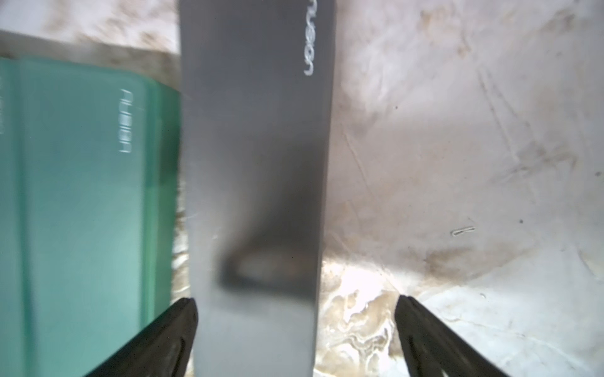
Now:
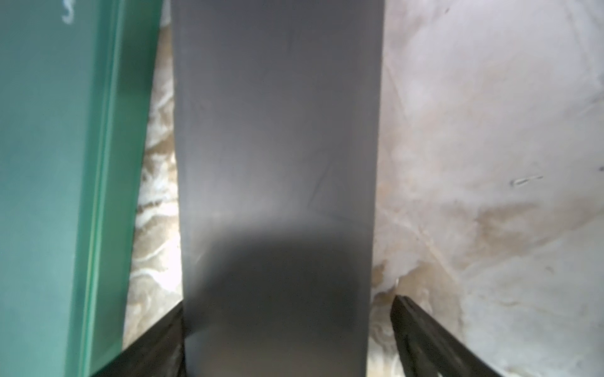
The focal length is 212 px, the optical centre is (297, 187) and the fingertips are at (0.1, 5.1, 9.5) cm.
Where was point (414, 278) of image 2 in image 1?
[379, 302]
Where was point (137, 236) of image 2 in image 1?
[174, 275]
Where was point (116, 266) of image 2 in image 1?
[163, 299]
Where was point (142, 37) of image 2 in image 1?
[172, 143]
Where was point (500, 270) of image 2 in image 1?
[445, 296]
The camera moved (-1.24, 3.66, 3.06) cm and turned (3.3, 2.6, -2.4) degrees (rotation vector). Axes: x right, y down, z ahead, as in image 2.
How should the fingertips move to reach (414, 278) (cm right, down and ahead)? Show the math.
Same point in image 1: (379, 302)
Lens distortion: small
Without the rotation = (379, 302) rotated by (-3.3, -2.6, 2.4) degrees = (366, 320)
Shift in x = 366 - 414 = -48 px
Pixels from centre = 366 - 297 = 69 px
Depth = (focal length × move right - pixels from centre × move ahead) / shift = (212 × (-1.24) - 69 × 3.06) / (-48) = (-262.88 - 211.14) / (-48) = -474.02 / (-48) = 9.9 cm
Right of the camera ≈ 5.5 cm
Down from the camera ≈ 4.0 cm
Offset = (right, down, depth) - fingertips = (5.5, 4.0, 9.9) - (0.1, 5.1, 9.5) = (5.4, -1.1, 0.4) cm
Between the fingers? no
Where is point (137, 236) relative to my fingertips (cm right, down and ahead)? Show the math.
Same point in image 1: (174, 275)
Lens distortion: small, but non-square pixels can throw off triangulation
Depth by eye ≈ 10.3 cm
Right of the camera ≈ -7.8 cm
Down from the camera ≈ 2.2 cm
Offset = (right, down, depth) - fingertips = (-7.8, 2.2, 10.3) - (0.1, 5.1, 9.5) = (-7.9, -2.9, 0.8) cm
Between the fingers? no
